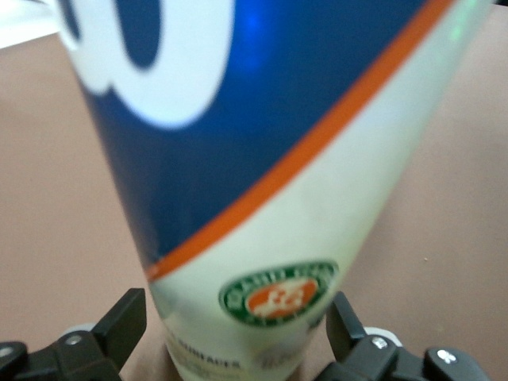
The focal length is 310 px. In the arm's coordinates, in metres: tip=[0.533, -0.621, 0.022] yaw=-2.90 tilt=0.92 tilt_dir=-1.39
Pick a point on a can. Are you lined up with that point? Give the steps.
Can: pixel (262, 198)
Going straight down, the gripper lands at: (236, 329)
Offset right in the picture ~ 0.004 m
Offset up in the picture ~ -0.023 m (measured parallel to the ground, though from here the point appears above the landing spot)
Picture right, in the arm's axes = (cos(yaw), sin(yaw)) = (cos(-2.90), sin(-2.90)) = (-0.971, -0.239)
Picture up, in the arm's axes = (-sin(yaw), cos(yaw)) = (0.239, -0.971)
Move = offset right * picture right + offset up * picture up = 0.004 * (-0.971, -0.239) + (-0.023) * (0.239, -0.971) = (-0.009, 0.021) m
Target = tip + move = (0.533, -0.621) + (-0.009, 0.021) = (0.524, -0.600) m
Distance to move = sqrt((-0.009)**2 + 0.021**2) = 0.023 m
Lined up (within 0.02 m)? 0.023 >= 0.02, so no
